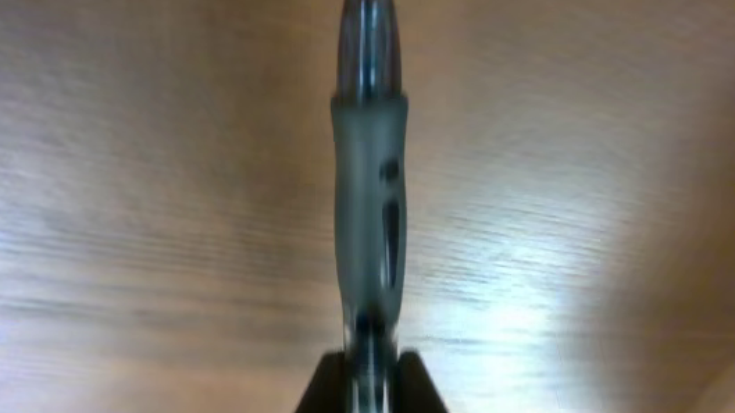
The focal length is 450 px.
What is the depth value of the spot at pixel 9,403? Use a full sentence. In this image, the depth of the spot at pixel 9,403 is roughly 5.2 in.
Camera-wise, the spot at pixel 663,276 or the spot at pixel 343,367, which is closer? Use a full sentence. When the spot at pixel 663,276 and the spot at pixel 343,367 are compared by distance to the camera, the closer is the spot at pixel 343,367.
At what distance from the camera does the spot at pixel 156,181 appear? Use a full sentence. From the look of it, the spot at pixel 156,181 is 4.1 in from the camera.
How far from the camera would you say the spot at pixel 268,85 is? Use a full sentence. In this image, the depth of the spot at pixel 268,85 is roughly 3.7 in.
